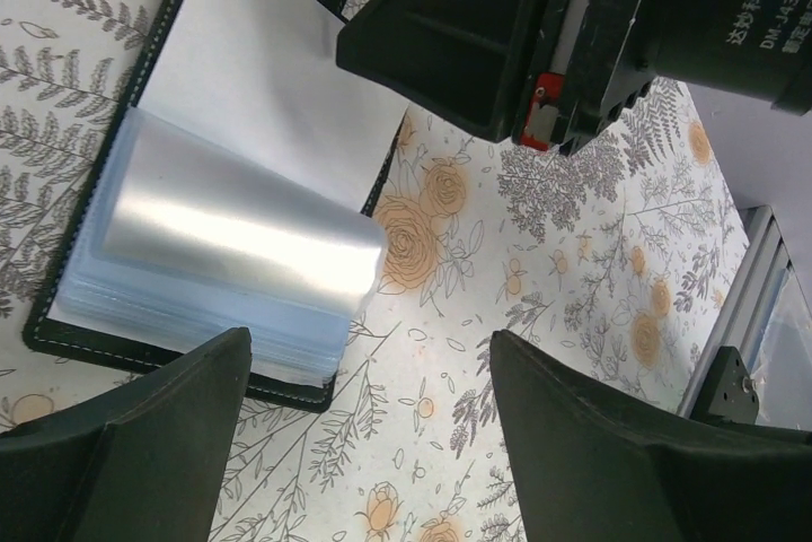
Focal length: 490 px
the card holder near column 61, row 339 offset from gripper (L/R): left by 0.092 meters
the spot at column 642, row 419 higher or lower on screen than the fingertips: lower
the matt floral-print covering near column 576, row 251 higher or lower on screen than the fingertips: higher
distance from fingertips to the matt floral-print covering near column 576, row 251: 0.207 meters
